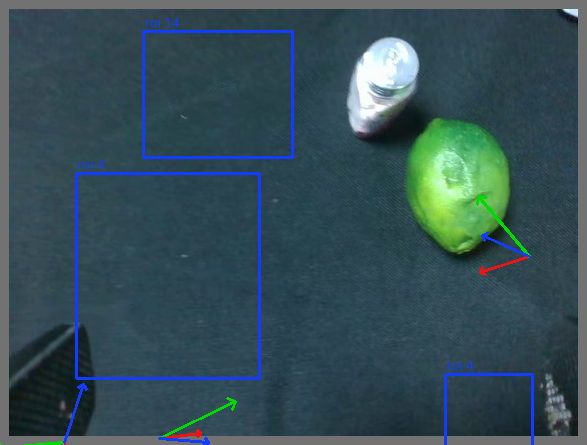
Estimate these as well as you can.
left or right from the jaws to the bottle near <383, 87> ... Right
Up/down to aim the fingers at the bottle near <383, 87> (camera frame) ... Up
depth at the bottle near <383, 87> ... 30cm
